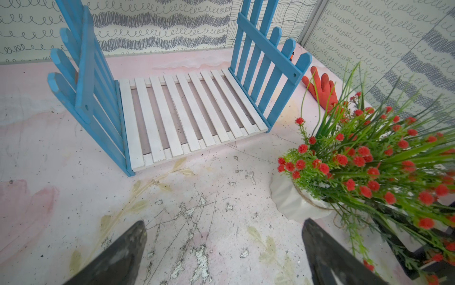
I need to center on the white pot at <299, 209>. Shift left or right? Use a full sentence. To grasp the white pot at <299, 209>, the jaws have to slide right.
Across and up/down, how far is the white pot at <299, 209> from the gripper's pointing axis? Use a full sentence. The sideways and vertical offset from the gripper's axis to the white pot at <299, 209> is 109 millimeters right and 103 millimeters down.
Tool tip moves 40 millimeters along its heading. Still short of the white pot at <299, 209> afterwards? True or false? True
